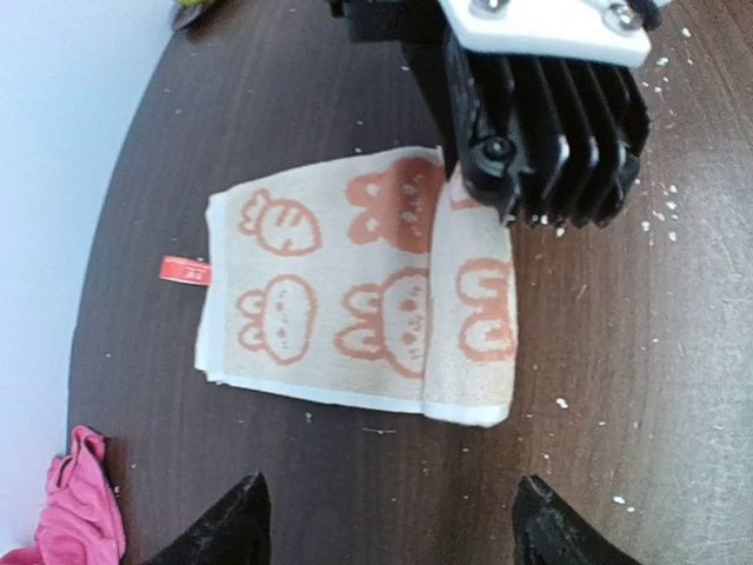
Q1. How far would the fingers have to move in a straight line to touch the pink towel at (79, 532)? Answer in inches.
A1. Estimated at 17.4 inches.

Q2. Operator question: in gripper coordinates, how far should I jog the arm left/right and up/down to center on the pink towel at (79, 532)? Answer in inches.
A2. Shift 13.3 inches left and 10.6 inches down.

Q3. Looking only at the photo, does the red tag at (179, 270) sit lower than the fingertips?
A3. No.

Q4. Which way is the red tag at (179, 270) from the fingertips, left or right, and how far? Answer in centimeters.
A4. Around 14.1 centimeters left.

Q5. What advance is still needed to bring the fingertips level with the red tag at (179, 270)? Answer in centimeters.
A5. Still 16.1 centimeters.

